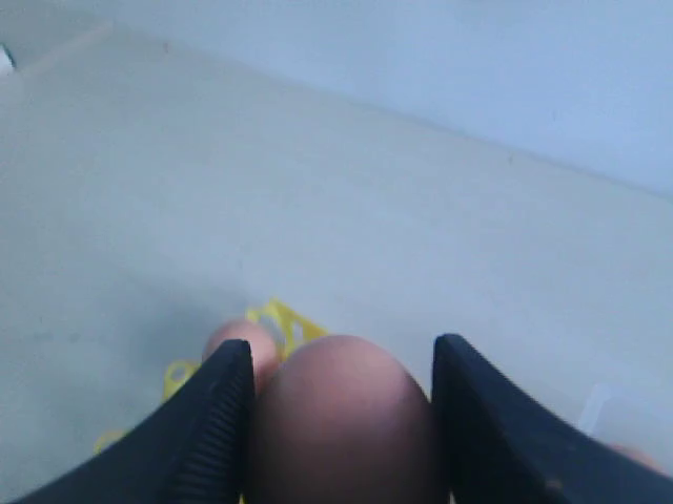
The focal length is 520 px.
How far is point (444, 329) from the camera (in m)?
0.355
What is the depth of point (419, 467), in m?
0.093
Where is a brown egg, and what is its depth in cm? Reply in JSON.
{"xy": [342, 433], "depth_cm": 9.0}
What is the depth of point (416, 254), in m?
0.403
